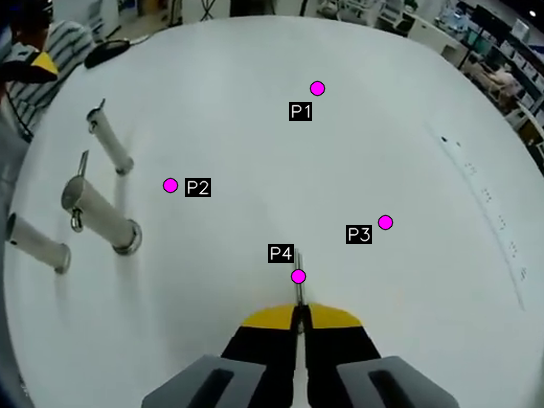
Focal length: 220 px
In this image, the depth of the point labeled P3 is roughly 0.155 m.
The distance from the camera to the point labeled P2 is 0.155 m.
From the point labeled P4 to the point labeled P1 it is 0.212 m.
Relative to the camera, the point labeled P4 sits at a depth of 0.131 m.
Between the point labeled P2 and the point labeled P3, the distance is 0.167 m.
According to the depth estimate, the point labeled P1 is 0.233 m from the camera.
